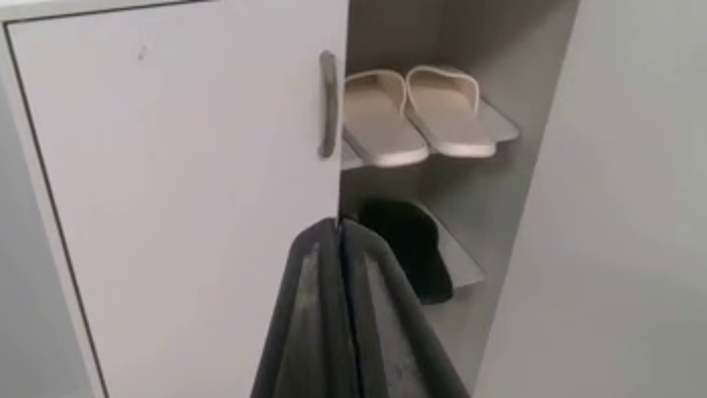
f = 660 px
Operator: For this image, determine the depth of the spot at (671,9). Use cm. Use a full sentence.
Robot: The range from the camera to the spot at (671,9) is 55.4 cm.
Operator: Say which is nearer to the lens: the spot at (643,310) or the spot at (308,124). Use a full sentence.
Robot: Depth-wise, of the spot at (643,310) and the spot at (308,124), the nearer is the spot at (308,124).
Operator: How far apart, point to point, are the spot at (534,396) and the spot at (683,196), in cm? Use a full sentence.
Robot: The distance separating the spot at (534,396) and the spot at (683,196) is roughly 32.4 cm.
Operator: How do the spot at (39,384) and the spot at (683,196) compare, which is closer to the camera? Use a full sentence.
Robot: Between the spot at (39,384) and the spot at (683,196), the one that comes first in depth is the spot at (683,196).
